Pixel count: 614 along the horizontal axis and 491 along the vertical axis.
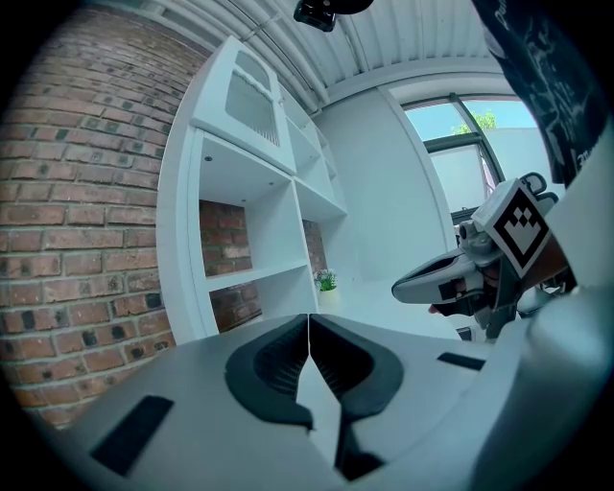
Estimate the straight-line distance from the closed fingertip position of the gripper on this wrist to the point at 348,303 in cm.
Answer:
66.5

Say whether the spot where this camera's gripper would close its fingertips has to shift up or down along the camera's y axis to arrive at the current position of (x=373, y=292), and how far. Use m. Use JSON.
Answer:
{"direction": "down", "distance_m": 0.236}

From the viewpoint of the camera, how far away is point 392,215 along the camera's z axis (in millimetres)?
978

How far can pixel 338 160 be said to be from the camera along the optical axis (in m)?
1.175

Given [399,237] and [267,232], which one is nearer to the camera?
[267,232]

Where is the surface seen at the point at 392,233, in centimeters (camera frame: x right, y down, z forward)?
(63.1, -7.9, 96.6)

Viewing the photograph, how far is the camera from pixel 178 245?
138 millimetres

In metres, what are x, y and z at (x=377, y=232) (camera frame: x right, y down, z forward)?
(0.517, -0.086, 0.991)

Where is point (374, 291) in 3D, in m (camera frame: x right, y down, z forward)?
(0.416, 0.286, 0.814)

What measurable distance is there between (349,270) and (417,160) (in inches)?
44.00

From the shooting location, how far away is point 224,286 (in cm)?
17.8

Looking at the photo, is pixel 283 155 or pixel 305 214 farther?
pixel 305 214

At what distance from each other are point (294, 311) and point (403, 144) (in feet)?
5.049

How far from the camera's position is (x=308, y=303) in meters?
0.376

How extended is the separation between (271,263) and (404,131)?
1.605 meters

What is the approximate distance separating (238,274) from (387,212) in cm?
109.2

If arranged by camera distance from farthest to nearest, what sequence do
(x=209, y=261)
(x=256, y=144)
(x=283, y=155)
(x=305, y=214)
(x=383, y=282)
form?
1. (x=383, y=282)
2. (x=305, y=214)
3. (x=209, y=261)
4. (x=283, y=155)
5. (x=256, y=144)

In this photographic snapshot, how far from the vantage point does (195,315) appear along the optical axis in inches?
5.31

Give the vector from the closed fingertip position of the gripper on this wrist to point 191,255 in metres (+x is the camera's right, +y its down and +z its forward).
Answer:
(-0.147, -0.040, 0.038)

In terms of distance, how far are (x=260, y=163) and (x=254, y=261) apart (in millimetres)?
310

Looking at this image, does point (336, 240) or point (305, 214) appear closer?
point (305, 214)

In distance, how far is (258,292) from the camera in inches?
18.56

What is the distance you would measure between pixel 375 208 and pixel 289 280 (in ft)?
2.991

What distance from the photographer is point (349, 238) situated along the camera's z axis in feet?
3.311

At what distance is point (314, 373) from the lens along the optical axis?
259 millimetres

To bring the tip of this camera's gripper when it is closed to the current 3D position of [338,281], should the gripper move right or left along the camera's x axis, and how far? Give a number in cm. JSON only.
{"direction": "right", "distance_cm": 23.1}

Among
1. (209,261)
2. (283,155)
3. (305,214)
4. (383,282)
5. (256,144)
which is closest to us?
(256,144)
